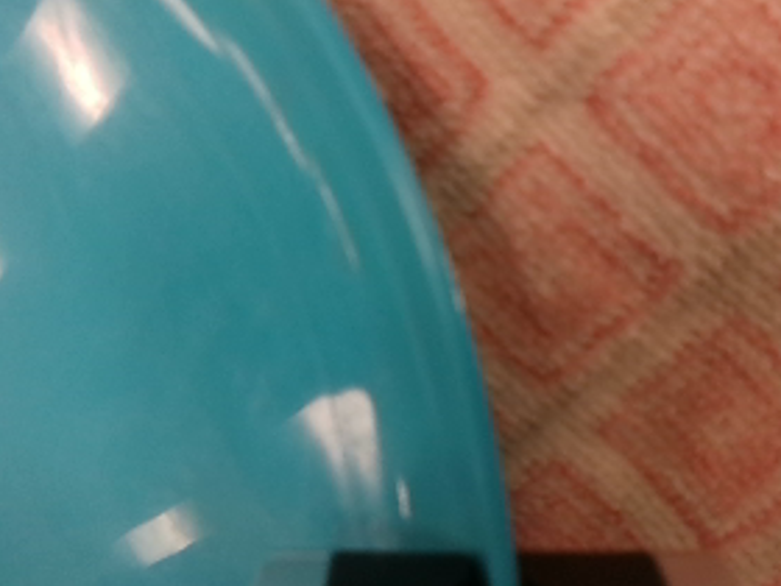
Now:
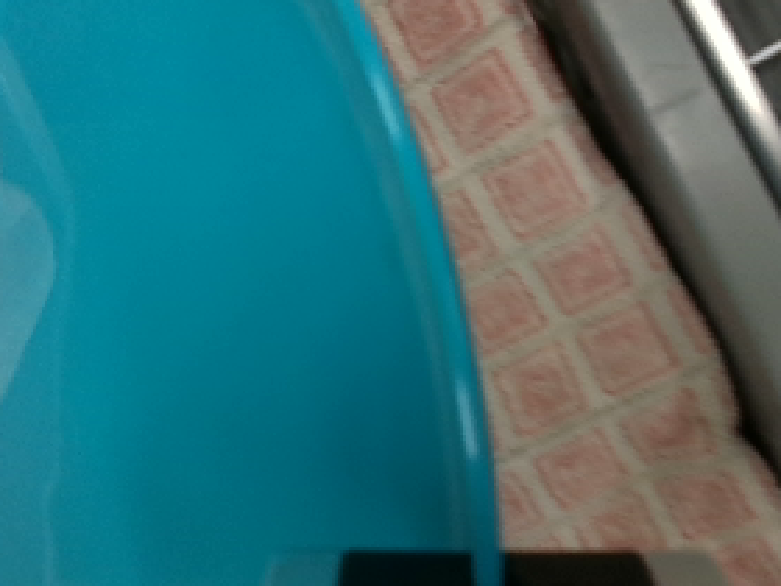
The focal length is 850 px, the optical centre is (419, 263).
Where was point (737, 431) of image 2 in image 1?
out of view
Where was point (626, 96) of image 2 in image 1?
out of view
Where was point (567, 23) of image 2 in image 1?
out of view
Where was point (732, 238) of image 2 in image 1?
out of view
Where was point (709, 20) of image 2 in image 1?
out of view
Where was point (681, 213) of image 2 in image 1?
out of view
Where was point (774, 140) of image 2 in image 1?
out of view
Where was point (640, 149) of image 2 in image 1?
out of view
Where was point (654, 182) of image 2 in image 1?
out of view
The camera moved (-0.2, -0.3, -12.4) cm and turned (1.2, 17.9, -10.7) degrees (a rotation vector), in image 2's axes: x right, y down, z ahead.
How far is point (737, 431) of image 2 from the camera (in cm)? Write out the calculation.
In image 1: out of view, so can't triangulate
Depth: about 19.6 cm
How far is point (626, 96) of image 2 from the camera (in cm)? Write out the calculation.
In image 1: out of view, so can't triangulate
Depth: about 17.2 cm
